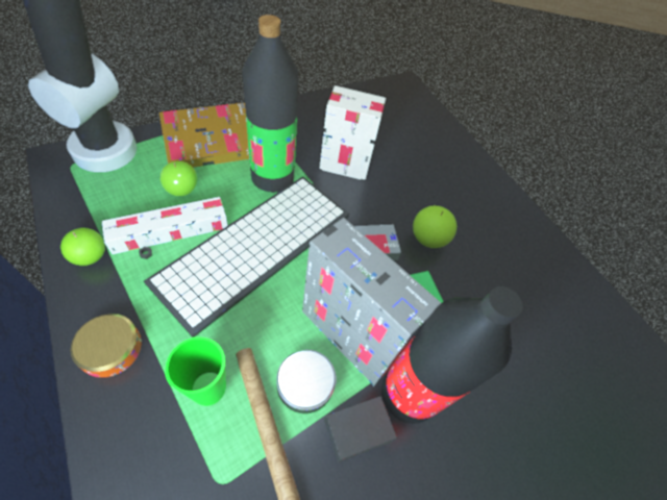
### Of the two, the spot at (21, 116) and the cup near (198, 370), which one is farther back?
A: the spot at (21, 116)
B: the cup near (198, 370)
A

### How far is the bottle near (271, 108) from where the picture was taken?
A: 132 cm
B: 63 cm
B

### Order the spot at (445, 59) and the box near (359, 428) by distance to the camera: which is closest?
A: the box near (359, 428)
B: the spot at (445, 59)
A

### Depth of the spot at (191, 175) from the viewer?
A: 73 cm
B: 271 cm
C: 141 cm
D: 520 cm
A

